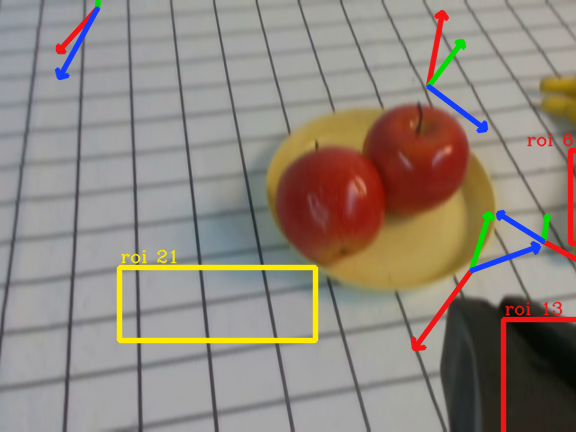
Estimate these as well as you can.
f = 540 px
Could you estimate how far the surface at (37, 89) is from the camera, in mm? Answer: It's roughly 541 millimeters from the lens.
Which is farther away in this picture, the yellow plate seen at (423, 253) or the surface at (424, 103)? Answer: That would be the surface at (424, 103).
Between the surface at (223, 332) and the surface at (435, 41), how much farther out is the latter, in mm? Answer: Around 195 millimeters deeper.
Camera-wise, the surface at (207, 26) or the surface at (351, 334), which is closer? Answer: It looks like the surface at (351, 334) is nearer.
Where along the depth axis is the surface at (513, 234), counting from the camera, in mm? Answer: About 439 millimeters from the camera.
